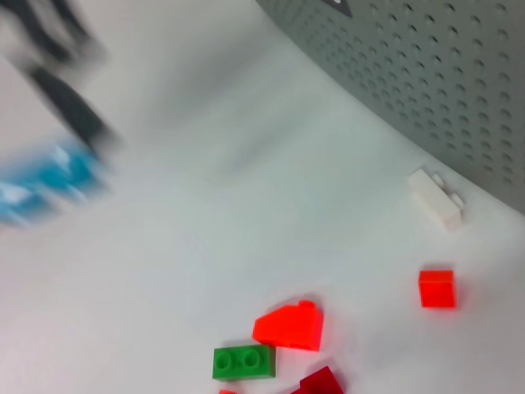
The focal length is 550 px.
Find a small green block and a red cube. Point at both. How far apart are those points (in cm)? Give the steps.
Small green block: pixel (248, 361), depth ~ 28.1 cm
Red cube: pixel (436, 281), depth ~ 26.0 cm
Gap across the image ~ 10.1 cm
Depth gap = 28.1 - 26.0 = 2.1 cm
Straight-line distance = sqrt(gap across the image**2 + depth gap**2) = sqrt(10.1**2 + 2.1**2) = 10.3 cm
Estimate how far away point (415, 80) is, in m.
0.237
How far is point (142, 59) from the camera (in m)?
0.431
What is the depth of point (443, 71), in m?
0.212
